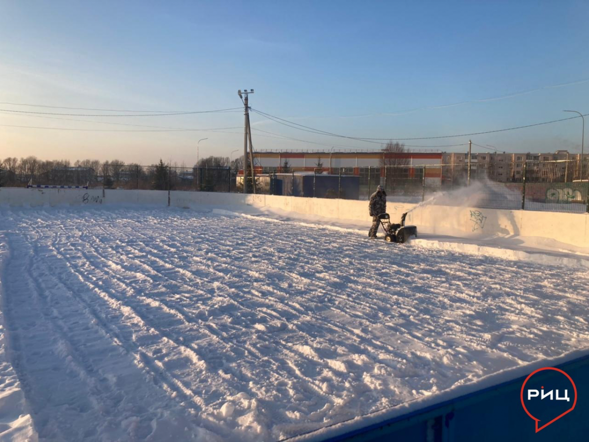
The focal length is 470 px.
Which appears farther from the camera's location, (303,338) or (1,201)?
(1,201)

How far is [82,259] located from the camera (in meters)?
11.6

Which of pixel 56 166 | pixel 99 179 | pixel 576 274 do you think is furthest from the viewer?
pixel 56 166

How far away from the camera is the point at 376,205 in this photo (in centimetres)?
1619

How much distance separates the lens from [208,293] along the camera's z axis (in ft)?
27.1

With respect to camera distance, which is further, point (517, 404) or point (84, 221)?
point (84, 221)

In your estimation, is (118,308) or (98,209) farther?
(98,209)

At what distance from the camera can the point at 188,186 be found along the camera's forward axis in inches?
1598

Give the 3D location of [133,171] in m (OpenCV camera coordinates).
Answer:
(-13.04, -4.05, 37.71)

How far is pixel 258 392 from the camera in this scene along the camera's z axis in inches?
179

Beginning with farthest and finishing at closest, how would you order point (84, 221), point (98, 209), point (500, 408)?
point (98, 209) → point (84, 221) → point (500, 408)

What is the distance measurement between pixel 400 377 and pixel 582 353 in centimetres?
246

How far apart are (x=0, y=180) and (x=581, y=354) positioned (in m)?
48.5

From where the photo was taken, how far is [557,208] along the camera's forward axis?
1506 cm

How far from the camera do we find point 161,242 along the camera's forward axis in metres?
14.7

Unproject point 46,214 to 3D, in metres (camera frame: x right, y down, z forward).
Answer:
(-12.71, -0.31, 23.85)

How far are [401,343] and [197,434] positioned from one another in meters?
3.00

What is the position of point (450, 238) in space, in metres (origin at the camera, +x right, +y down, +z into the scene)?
(5.28, 0.59, 15.74)

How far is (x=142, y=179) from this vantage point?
128 ft

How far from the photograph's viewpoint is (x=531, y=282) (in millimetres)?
9596

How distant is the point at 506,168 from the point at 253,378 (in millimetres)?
16361

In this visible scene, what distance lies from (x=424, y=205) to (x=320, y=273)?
9.71 meters

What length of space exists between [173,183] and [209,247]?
94.1ft
